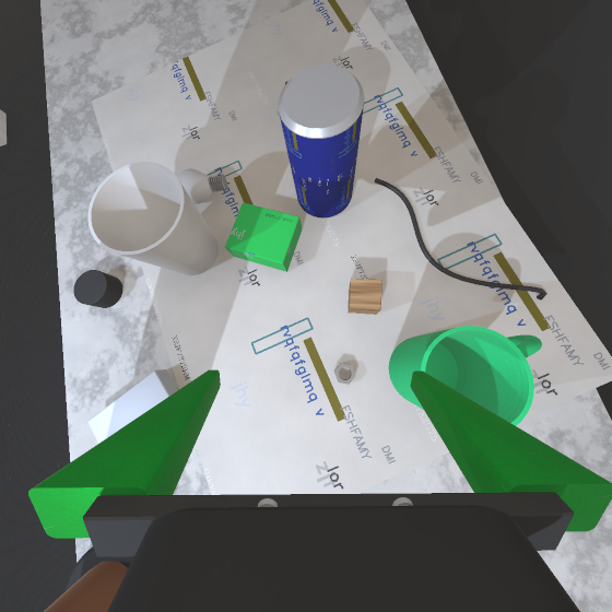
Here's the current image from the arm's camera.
Of the point at 262,18 and the cube @ 364,296, the shallower in depth is the cube @ 364,296.
As for the mug @ 471,367 and the cup @ 148,215, the farther away is the cup.
The photo places the nut @ 351,376 at a depth of 10.2 inches.
The camera depth at the can @ 322,136 is 7.4 inches.
The depth of the point at 44,171 is 46.1 inches.
The camera sees the point at 61,349 at a depth of 39.2 inches.
Relative to the camera, the box @ 265,236 sits at a depth of 10.9 inches.
The distance from the camera to the point at 233,42 is 14.6 inches.
